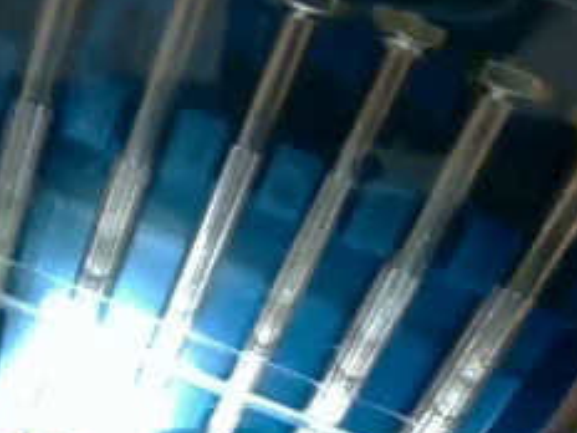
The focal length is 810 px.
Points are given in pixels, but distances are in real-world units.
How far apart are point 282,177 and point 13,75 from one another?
30 mm

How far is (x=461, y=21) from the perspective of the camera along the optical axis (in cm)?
8.0

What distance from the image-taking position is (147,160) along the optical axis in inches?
3.27

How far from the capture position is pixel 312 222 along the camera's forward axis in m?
0.085

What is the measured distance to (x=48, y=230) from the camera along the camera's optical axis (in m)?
0.086

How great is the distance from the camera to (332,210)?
85mm

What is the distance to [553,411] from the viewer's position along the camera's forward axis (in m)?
0.093

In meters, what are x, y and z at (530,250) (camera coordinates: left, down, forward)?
(-0.023, 0.003, 0.086)

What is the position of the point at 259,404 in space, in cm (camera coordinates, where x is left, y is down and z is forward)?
(0.3, 2.1, 9.2)

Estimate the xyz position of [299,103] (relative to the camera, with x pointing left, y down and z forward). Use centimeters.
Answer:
(-0.1, -1.1, 8.2)

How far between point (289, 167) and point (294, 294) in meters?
0.014

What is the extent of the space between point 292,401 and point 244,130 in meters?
0.031

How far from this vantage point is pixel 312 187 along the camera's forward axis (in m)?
0.084

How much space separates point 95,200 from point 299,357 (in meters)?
0.028

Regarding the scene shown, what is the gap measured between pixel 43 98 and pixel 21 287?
0.072ft

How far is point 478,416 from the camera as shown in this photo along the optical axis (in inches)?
3.61

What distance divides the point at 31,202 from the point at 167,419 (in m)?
0.030

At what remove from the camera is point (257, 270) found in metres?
0.086
